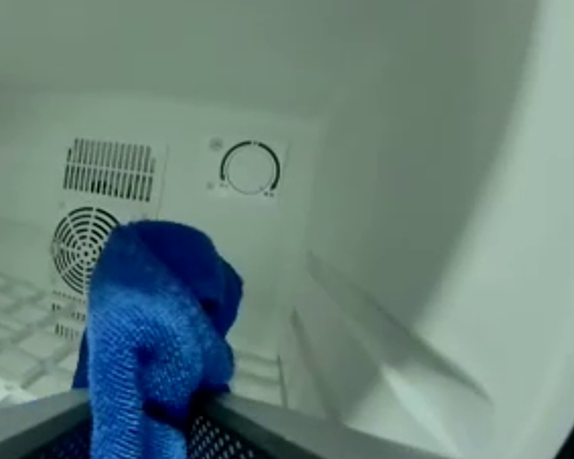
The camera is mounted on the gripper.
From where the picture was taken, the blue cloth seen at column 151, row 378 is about 76 millimeters away.
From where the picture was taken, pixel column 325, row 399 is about 126 millimeters away.
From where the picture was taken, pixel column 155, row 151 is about 229 millimeters away.
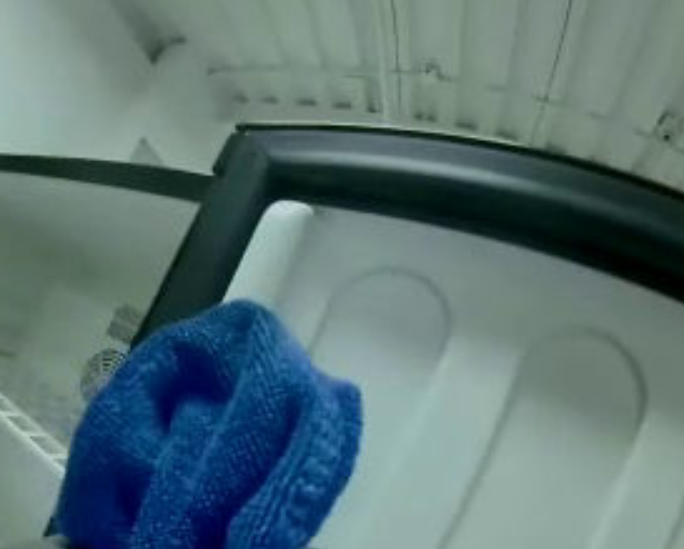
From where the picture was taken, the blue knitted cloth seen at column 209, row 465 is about 73 millimeters away.
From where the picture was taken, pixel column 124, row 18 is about 1832 millimeters away.
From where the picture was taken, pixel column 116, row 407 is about 75 millimeters away.
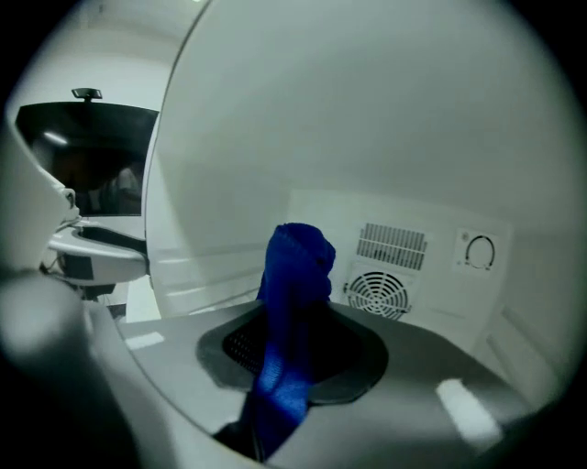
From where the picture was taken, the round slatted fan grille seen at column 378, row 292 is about 158 millimeters away.
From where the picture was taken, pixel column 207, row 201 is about 137 millimeters away.
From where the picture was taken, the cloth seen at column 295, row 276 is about 91 millimeters away.
